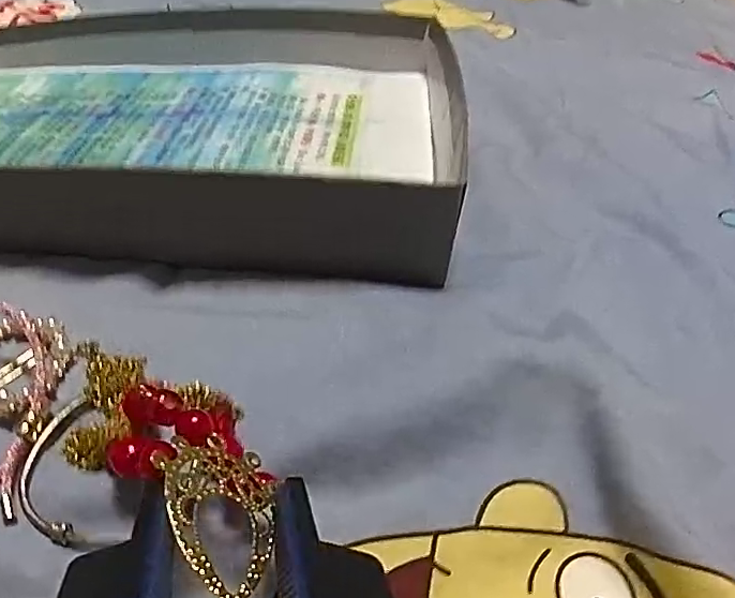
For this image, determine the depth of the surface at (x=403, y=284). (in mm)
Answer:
199 millimeters or so.
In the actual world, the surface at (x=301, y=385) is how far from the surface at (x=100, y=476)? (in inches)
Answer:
My estimate is 2.1 inches.
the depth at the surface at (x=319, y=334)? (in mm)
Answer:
178 millimeters, roughly.
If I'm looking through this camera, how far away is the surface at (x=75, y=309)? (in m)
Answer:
0.185 meters or so.
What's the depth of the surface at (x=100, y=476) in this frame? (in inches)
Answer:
About 5.6 inches from the camera.
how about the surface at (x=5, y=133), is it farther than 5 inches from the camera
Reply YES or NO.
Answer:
YES
